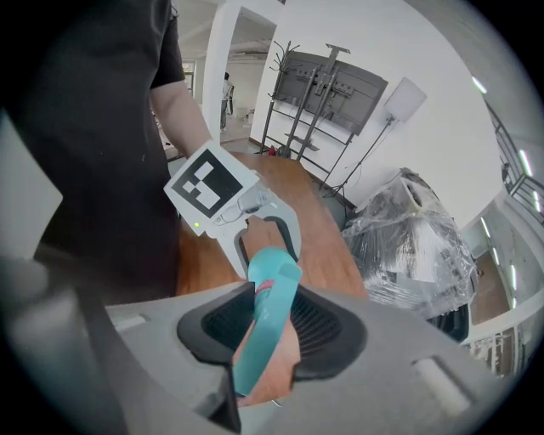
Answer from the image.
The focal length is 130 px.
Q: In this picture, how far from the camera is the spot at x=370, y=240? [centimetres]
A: 53.5 centimetres
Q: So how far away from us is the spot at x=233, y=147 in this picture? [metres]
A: 2.124 metres
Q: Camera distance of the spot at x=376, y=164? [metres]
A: 1.152 metres
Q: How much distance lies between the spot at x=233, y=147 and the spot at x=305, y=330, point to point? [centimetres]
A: 258.5 centimetres
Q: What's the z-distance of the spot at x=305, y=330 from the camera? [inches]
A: 2.9 inches
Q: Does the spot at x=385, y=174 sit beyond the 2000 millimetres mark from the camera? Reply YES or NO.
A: NO
